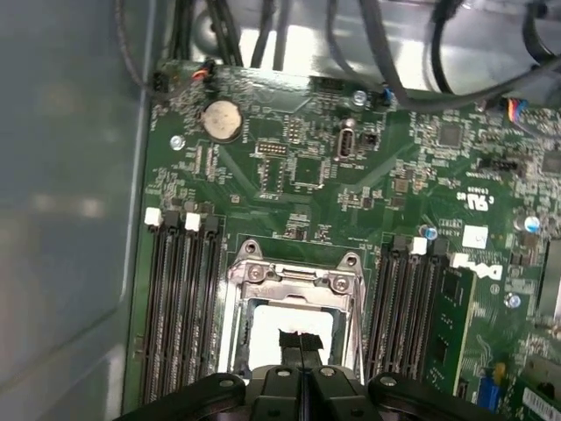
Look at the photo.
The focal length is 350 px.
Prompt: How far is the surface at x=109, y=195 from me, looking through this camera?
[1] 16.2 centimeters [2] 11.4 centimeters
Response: 1

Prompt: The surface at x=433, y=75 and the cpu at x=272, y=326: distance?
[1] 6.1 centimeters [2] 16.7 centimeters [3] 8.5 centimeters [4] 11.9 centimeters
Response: 2

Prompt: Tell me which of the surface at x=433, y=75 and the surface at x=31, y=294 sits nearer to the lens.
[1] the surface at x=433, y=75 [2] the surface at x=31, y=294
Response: 2

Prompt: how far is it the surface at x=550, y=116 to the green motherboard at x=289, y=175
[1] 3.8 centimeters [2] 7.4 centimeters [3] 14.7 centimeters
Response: 3

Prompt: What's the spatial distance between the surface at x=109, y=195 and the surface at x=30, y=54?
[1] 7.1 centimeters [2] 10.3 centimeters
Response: 1

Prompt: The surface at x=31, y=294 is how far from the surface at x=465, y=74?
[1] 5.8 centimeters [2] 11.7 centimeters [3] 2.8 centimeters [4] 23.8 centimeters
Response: 4

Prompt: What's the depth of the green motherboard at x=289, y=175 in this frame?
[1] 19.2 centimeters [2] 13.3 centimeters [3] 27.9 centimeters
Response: 1

